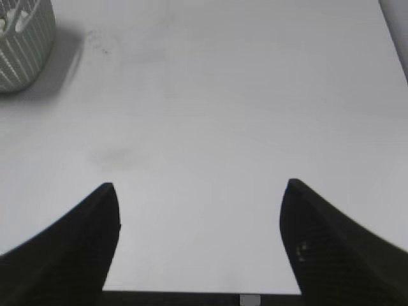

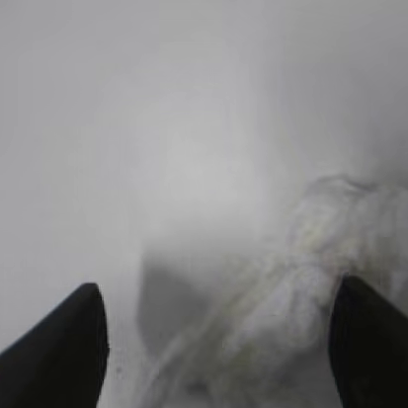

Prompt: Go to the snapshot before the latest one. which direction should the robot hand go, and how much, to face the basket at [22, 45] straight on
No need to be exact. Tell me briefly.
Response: Go 21 centimeters left and 2 centimeters up.

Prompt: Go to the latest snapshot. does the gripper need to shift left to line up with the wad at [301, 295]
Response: No

